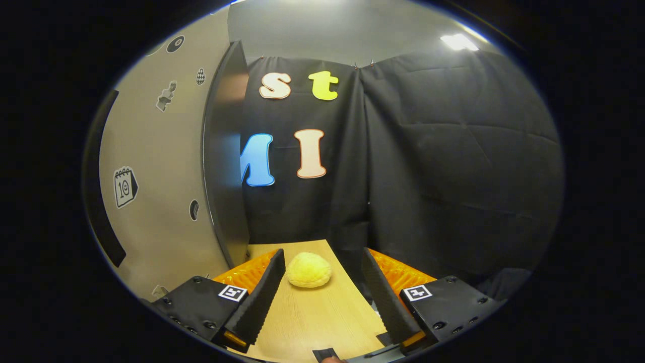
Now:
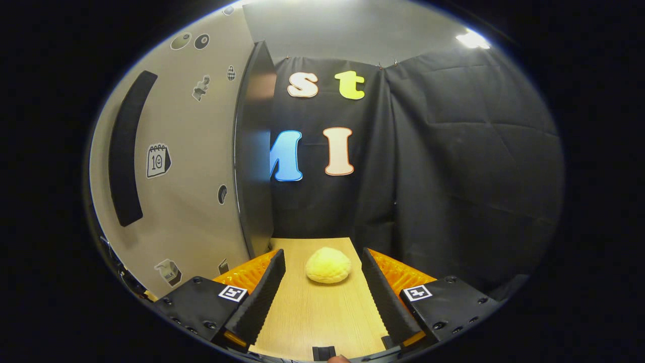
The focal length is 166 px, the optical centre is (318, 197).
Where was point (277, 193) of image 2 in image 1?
[250, 199]
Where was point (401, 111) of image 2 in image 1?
[375, 112]
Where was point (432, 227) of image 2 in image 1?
[408, 225]
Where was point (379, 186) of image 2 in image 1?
[352, 187]
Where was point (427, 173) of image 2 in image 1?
[400, 173]
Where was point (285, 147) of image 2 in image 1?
[256, 151]
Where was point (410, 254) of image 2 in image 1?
[388, 252]
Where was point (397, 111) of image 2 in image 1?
[370, 112]
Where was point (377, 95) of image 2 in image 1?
[350, 95]
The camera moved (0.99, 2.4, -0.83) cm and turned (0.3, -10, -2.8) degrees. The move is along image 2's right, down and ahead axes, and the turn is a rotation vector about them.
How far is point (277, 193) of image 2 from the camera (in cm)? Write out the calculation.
Same point in image 1: (250, 199)
Lens distortion: small
With the camera's turn undone = (250, 199) rotated by (-0.3, 10, 2.8) degrees = (282, 197)
Parallax in x = 282 − 277 = 5 px, too small to triangulate
Depth by eye ≈ 84.2 cm
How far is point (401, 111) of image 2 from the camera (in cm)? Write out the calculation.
Same point in image 1: (375, 112)
Lens distortion: too large to triangulate
Depth by eye ≈ 68.3 cm
